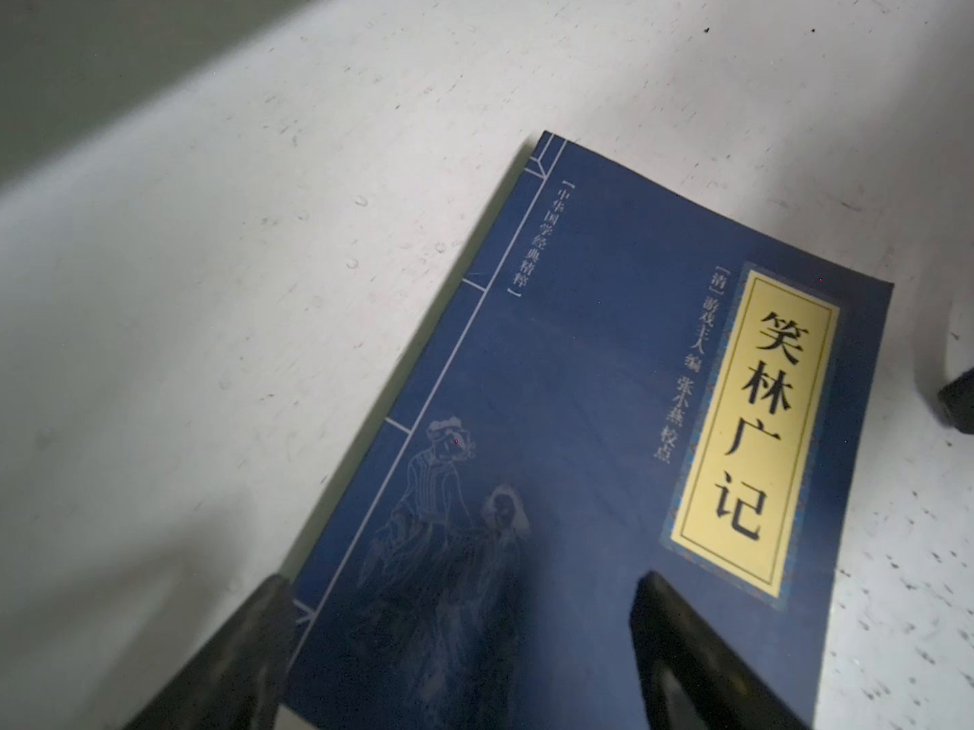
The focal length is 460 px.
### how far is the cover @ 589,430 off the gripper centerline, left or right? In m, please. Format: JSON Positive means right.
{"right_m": 0.038}

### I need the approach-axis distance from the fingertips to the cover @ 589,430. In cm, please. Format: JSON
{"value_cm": 4.7}

